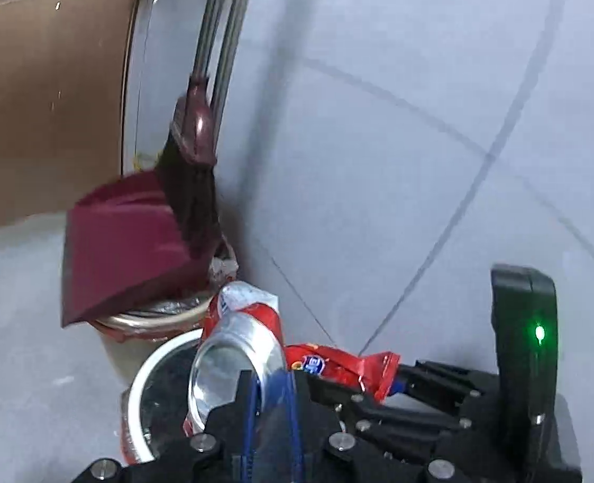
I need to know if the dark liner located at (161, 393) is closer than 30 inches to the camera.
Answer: yes
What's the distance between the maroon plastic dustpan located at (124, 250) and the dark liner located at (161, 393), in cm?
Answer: Best guess: 21.8 centimeters.
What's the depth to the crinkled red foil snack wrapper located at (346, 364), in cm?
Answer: Depth: 20.0 centimeters.
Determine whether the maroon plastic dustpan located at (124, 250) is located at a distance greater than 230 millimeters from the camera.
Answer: yes
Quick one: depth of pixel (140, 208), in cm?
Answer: Pixel (140, 208) sits about 53.1 centimeters away.
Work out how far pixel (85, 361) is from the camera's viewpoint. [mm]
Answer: Roughly 556 millimeters from the viewpoint.
